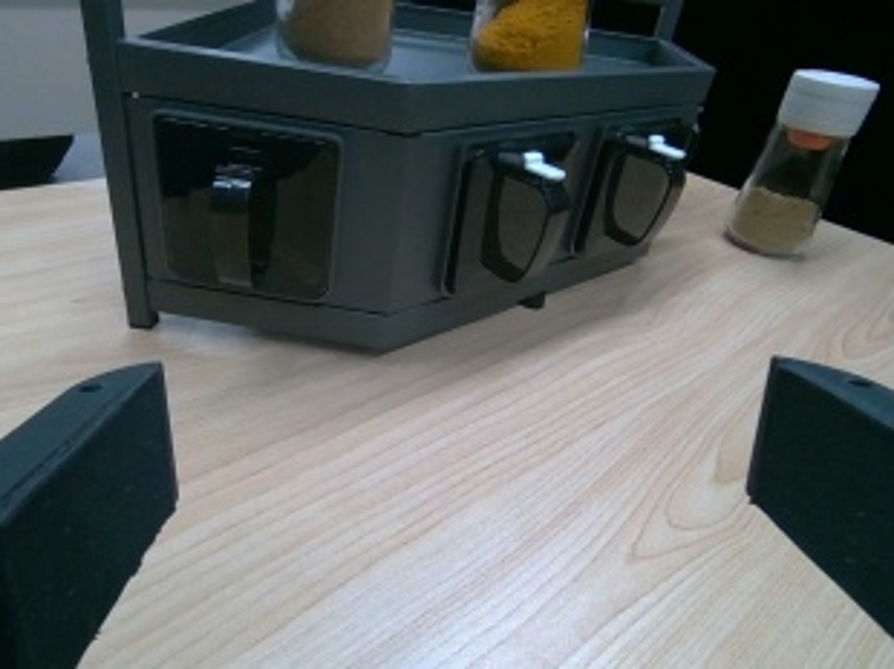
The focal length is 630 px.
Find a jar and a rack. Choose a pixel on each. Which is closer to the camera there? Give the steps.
Jar: pixel (800, 162), depth ≈ 55.0 cm
Rack: pixel (405, 185), depth ≈ 31.9 cm
Compare the depths: 31.9 < 55.0
Closer: rack
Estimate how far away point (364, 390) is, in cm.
35.4
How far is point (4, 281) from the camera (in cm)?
41.2
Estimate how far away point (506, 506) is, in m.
0.290
